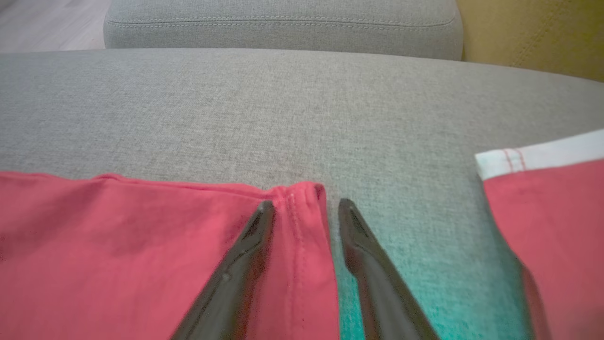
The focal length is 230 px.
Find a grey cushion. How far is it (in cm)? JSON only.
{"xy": [403, 27], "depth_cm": 29.5}
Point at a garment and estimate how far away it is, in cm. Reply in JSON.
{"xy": [116, 242], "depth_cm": 9.5}
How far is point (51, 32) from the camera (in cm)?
103.9
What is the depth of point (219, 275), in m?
0.071
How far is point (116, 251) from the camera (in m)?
0.093
